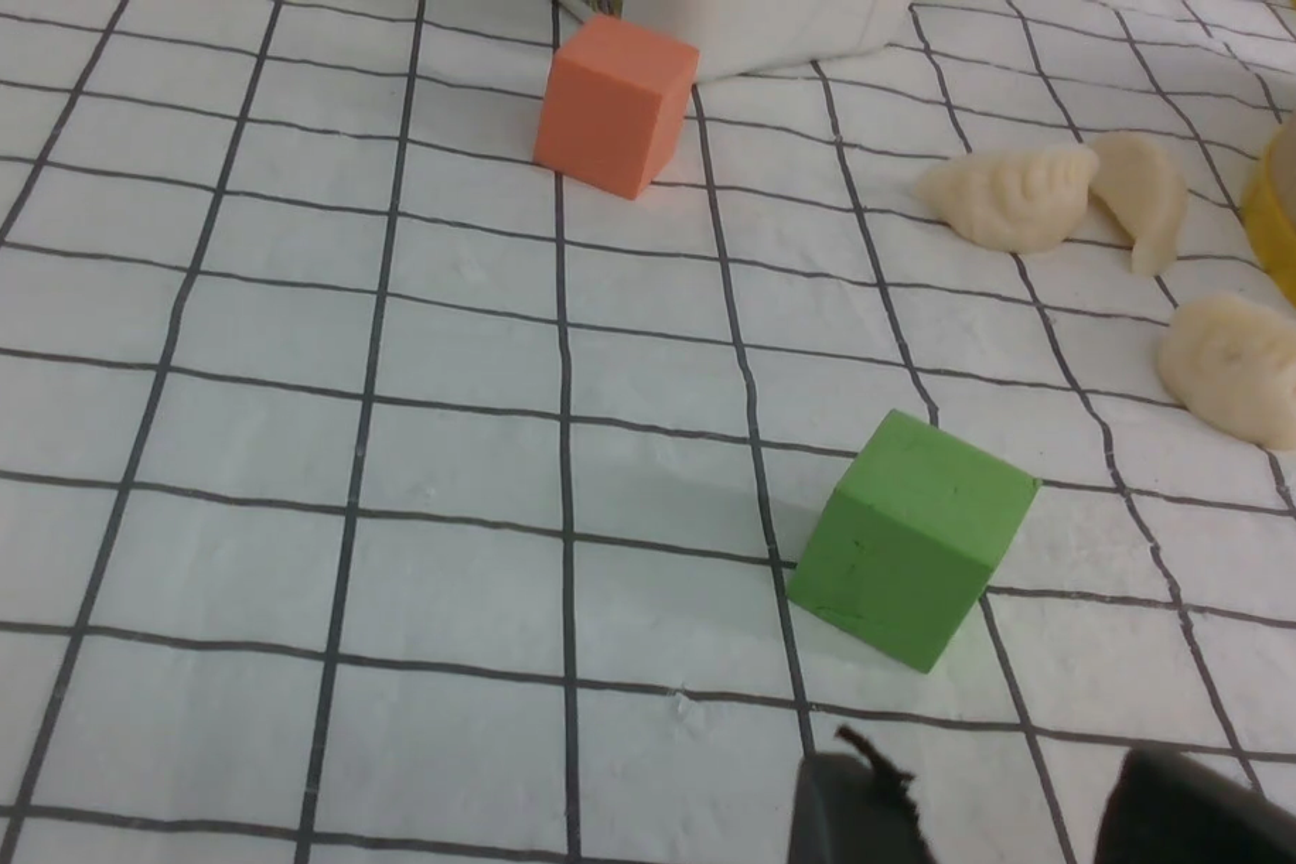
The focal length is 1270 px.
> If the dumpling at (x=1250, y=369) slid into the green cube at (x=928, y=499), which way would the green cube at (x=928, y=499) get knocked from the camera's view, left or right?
Left.
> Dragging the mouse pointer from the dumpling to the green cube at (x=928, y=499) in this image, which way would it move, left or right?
Left.
